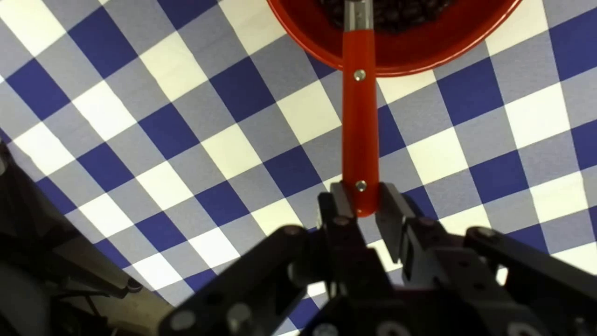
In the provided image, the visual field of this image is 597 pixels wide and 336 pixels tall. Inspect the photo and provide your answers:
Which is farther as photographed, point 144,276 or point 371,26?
point 144,276

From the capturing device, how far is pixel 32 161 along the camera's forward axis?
33.9 cm

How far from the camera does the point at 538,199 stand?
0.310m

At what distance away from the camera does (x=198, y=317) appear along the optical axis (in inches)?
3.22

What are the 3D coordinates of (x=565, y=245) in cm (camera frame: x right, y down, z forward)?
(25.6, 7.4, 32.9)

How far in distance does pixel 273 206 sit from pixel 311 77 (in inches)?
5.24

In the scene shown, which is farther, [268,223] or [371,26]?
[268,223]

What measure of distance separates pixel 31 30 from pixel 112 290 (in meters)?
1.273

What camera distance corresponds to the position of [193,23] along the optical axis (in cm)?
26.6

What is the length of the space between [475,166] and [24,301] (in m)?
1.125

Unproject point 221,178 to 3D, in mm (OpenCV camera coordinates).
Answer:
(-74, 10, 330)

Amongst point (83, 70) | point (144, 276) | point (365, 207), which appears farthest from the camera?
point (144, 276)

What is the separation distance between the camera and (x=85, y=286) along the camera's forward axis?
1329 mm

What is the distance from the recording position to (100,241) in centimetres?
38.0

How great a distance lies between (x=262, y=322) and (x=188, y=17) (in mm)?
245

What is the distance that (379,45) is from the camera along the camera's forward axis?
0.239m

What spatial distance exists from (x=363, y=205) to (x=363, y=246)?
0.055 m

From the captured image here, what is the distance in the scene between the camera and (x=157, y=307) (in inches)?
55.05

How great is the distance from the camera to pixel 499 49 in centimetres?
25.6

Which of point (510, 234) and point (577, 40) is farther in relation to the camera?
point (510, 234)

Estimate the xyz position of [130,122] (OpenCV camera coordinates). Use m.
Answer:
(-0.152, -0.041, 0.311)

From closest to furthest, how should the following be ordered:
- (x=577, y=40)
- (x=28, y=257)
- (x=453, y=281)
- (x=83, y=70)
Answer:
(x=453, y=281), (x=577, y=40), (x=83, y=70), (x=28, y=257)

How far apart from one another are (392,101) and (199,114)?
0.165 metres
